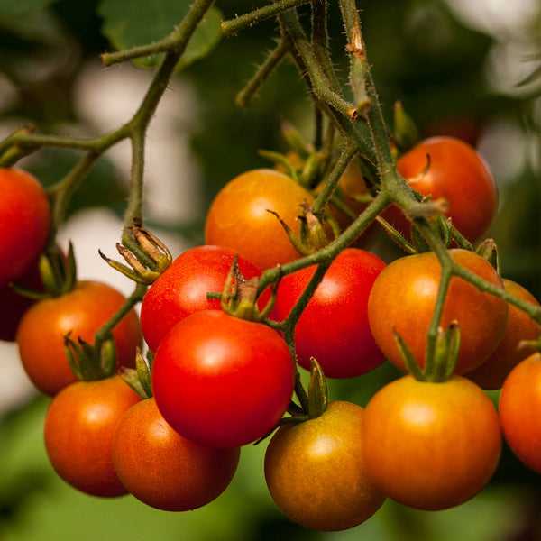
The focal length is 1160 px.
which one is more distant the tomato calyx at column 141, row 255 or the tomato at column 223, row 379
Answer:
tomato calyx
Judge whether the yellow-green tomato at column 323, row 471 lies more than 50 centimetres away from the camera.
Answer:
No
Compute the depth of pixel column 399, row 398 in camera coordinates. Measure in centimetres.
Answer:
21.0
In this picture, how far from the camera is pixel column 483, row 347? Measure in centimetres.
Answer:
22.1
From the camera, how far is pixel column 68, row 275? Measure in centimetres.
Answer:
29.5
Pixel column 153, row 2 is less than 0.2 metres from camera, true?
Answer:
No
